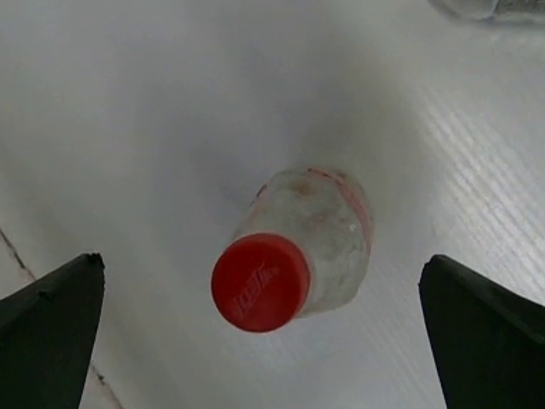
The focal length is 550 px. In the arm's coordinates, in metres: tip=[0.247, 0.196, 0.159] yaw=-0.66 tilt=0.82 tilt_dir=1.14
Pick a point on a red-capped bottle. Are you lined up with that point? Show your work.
Red-capped bottle: pixel (297, 252)
Spot straight below the gripper: (275, 255)
Error right in the image: about 0.004 m
Error up in the image: about -0.001 m
Image right, in the arm's axes = (cos(yaw), sin(yaw)) = (cos(-0.66), sin(-0.66)) = (0.790, -0.613)
Image up, in the arm's axes = (-sin(yaw), cos(yaw)) = (0.613, 0.790)
Move = error right * image right + error up * image up = 0.004 * (0.790, -0.613) + (-0.001) * (0.613, 0.790) = (0.003, -0.003) m
New position = tip + move = (0.247, 0.196) + (0.003, -0.003) = (0.250, 0.193) m
Length of the move = sqrt(0.003^2 + (-0.003)^2) = 0.004 m
Lined up (within 0.02 m)? 0.004 < 0.02, so yes
